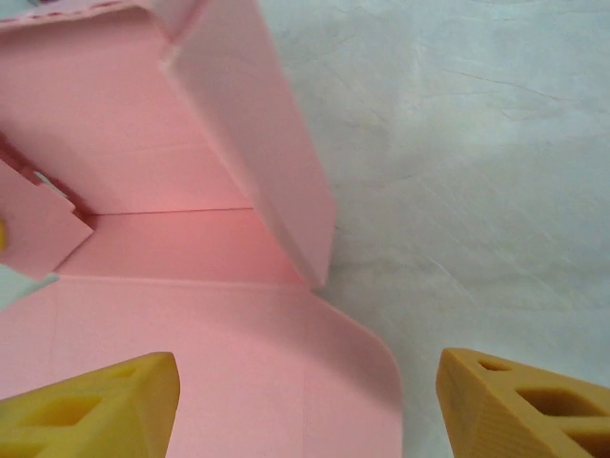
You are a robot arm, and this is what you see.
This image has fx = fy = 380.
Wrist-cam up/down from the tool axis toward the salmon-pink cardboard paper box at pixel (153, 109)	up
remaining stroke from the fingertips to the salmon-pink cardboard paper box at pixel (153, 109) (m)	0.067
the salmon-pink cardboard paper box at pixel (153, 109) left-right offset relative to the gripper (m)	left by 0.053
